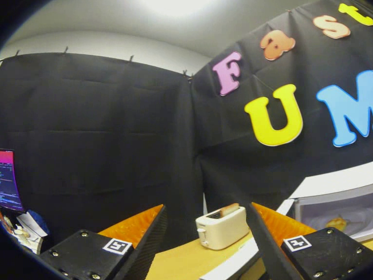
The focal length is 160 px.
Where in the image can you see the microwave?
(359, 200)

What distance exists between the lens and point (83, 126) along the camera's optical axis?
0.768m

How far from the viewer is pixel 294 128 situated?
0.604 metres

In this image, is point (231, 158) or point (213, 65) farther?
point (213, 65)

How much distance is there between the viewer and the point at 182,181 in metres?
0.975

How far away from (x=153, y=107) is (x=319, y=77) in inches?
38.95

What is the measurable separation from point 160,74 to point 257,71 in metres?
0.746

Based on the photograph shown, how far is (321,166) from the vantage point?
1.574 feet

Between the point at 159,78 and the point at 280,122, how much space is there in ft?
3.077

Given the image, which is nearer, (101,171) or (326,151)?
(326,151)

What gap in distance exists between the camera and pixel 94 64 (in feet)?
2.921

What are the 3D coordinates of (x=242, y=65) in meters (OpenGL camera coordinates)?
(0.340, 0.554, -0.874)

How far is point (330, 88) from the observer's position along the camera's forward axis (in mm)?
433

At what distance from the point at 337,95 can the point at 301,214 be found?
1.859 feet

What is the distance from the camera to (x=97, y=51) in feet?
4.096

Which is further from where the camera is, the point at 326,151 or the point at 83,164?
the point at 83,164

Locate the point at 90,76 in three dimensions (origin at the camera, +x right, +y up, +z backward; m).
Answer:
(-0.662, 0.480, -0.855)

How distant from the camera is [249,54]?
82.6 cm
